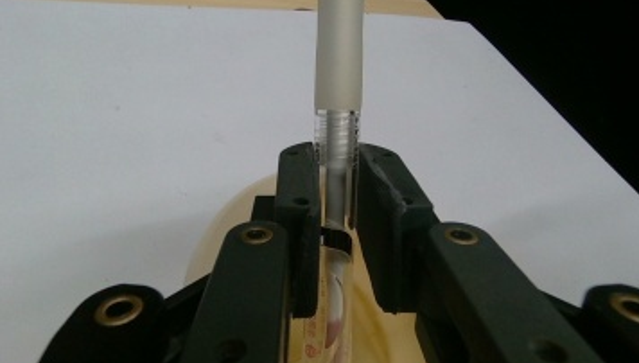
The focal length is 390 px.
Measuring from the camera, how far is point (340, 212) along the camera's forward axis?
0.097 meters

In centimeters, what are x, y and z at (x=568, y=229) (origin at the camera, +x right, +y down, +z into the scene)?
(21.5, 4.1, 34.1)

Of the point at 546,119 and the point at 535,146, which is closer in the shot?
the point at 535,146

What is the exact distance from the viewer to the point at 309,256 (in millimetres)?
82

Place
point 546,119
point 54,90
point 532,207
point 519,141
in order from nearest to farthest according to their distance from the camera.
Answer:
1. point 54,90
2. point 532,207
3. point 519,141
4. point 546,119

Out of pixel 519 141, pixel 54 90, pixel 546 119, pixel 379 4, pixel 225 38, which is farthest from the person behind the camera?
pixel 379 4

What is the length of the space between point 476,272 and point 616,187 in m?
0.462

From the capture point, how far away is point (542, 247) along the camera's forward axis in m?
0.314

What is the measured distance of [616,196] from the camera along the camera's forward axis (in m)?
0.411

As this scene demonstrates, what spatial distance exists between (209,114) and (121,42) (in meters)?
0.085

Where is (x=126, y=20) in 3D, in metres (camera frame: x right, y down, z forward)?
(-0.145, -0.120, 0.284)

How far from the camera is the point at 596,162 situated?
17.40 inches

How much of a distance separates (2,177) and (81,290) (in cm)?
7.2

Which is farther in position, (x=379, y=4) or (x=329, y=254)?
(x=379, y=4)

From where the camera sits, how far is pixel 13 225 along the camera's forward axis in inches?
6.91

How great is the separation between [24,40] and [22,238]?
0.142 m

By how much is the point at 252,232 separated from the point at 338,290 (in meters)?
0.029

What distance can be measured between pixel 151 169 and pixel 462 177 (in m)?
0.240

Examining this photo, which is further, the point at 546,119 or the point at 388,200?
the point at 546,119

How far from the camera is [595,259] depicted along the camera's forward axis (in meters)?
0.331

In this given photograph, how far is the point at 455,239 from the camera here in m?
0.075

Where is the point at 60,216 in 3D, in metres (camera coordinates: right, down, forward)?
(-0.127, 0.017, 0.186)

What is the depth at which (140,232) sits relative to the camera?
7.74 inches
